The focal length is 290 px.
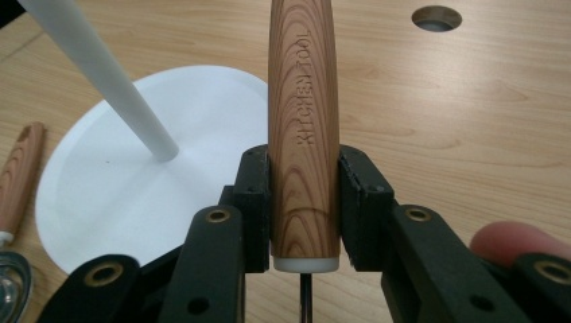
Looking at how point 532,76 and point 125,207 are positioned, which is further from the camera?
point 532,76

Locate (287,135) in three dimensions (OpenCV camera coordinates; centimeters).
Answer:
(0.1, -0.8, 9.3)

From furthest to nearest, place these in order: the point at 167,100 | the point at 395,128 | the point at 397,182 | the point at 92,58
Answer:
the point at 167,100, the point at 395,128, the point at 397,182, the point at 92,58

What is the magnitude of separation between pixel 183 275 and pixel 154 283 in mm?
16

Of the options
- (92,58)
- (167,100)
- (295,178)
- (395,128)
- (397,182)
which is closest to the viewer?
(295,178)

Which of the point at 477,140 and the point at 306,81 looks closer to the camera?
the point at 306,81

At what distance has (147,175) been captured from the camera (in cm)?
22.4

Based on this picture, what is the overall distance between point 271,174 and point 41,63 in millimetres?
399

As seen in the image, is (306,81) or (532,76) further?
(532,76)

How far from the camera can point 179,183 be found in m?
0.217

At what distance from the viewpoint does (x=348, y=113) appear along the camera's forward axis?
0.820 ft

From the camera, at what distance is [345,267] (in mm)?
182

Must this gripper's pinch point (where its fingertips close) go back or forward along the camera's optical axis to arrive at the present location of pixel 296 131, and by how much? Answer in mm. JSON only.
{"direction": "back", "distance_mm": 20}

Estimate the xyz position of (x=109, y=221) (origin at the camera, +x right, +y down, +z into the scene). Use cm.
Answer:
(-12.4, 4.3, 20.6)

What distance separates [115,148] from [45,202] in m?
0.062

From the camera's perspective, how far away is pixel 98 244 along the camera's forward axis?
19.7cm

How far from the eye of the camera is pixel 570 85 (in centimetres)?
24.0

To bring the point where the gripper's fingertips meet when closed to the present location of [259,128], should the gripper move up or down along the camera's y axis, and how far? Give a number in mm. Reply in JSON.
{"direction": "up", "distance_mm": 33}

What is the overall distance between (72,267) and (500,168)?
0.980ft

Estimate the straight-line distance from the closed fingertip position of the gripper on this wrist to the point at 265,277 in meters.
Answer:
0.099

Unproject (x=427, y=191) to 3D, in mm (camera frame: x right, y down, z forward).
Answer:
(100, 21, 203)

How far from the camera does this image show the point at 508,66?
25.9 centimetres

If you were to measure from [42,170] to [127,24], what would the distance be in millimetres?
219

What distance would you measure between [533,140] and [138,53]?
388 millimetres

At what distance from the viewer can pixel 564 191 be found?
193 mm

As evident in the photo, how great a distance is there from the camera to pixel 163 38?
344 millimetres

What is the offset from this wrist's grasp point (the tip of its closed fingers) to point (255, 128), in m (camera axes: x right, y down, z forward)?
(-0.033, -0.033, 0.125)
